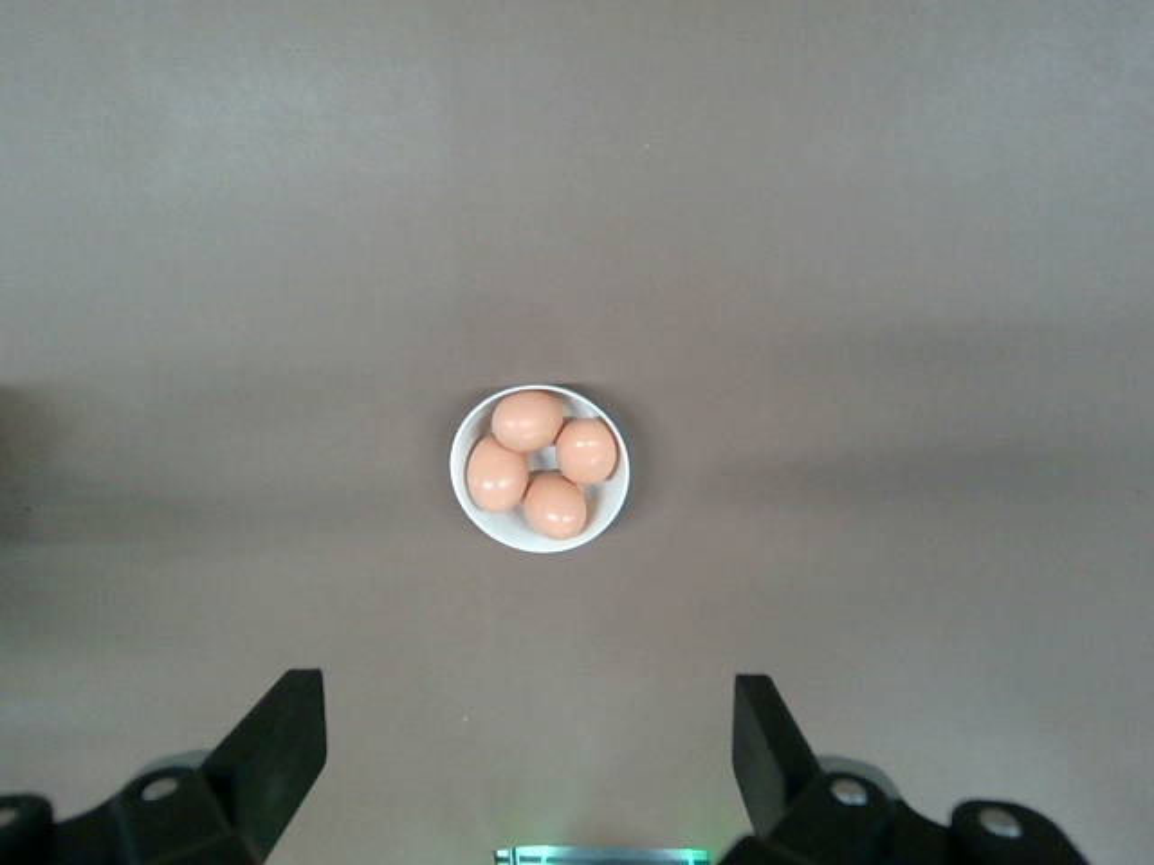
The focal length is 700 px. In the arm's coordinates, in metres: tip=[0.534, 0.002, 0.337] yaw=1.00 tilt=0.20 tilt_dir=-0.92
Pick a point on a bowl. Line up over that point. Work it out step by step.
Bowl: at (507, 527)
Going straight down, the gripper lands at: (594, 376)
Offset right in the image: about -0.058 m
Offset up in the image: about -0.098 m
Image right, in the arm's axes = (cos(yaw), sin(yaw)) = (cos(1.00), sin(1.00)) = (0.540, 0.841)
Image up, in the arm's axes = (-sin(yaw), cos(yaw)) = (-0.841, 0.540)
Move = offset right * image right + offset up * image up = -0.058 * (0.540, 0.841) + (-0.098) * (-0.841, 0.540) = (0.051, -0.102) m
Goal = tip + move = (0.534, 0.002) + (0.051, -0.102) = (0.585, -0.100) m
Distance to move = sqrt(0.051^2 + (-0.102)^2) = 0.114 m
Already lined up (within 0.02 m)? 0.114 >= 0.02, so no
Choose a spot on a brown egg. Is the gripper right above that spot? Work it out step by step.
Brown egg: at (554, 503)
Going straight down, the gripper lands at: (594, 376)
Offset right in the image: about -0.025 m
Offset up in the image: about -0.076 m
Image right, in the arm's axes = (cos(yaw), sin(yaw)) = (cos(1.00), sin(1.00)) = (0.540, 0.841)
Image up, in the arm's axes = (-sin(yaw), cos(yaw)) = (-0.841, 0.540)
Move = offset right * image right + offset up * image up = -0.025 * (0.540, 0.841) + (-0.076) * (-0.841, 0.540) = (0.050, -0.062) m
Goal = tip + move = (0.534, 0.002) + (0.050, -0.062) = (0.584, -0.060) m
Distance to move = sqrt(0.050^2 + (-0.062)^2) = 0.080 m
Lined up (within 0.02 m)? 0.080 >= 0.02, so no
